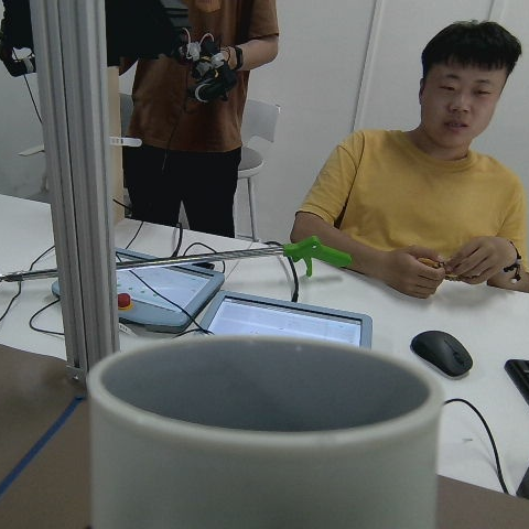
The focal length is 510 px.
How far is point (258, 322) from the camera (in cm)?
92.3
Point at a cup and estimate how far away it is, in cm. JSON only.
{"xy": [222, 432], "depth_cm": 9.7}
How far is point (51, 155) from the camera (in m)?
0.519
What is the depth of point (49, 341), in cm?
90.7
